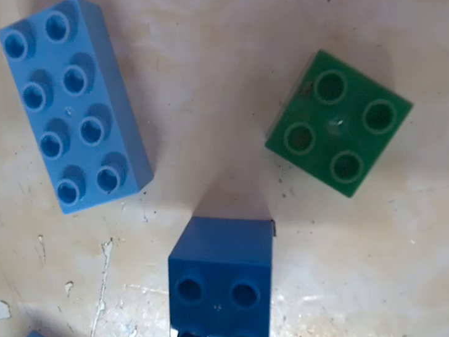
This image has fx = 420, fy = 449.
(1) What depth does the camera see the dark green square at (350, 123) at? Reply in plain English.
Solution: The distance from the camera to the dark green square at (350, 123) is 0.128 m.
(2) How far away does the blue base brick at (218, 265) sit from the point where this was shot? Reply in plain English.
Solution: Seen from the camera, the blue base brick at (218, 265) lies at a depth of 0.125 m.
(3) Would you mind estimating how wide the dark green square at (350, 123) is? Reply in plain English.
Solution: The width across the dark green square at (350, 123) works out to 0.032 m.
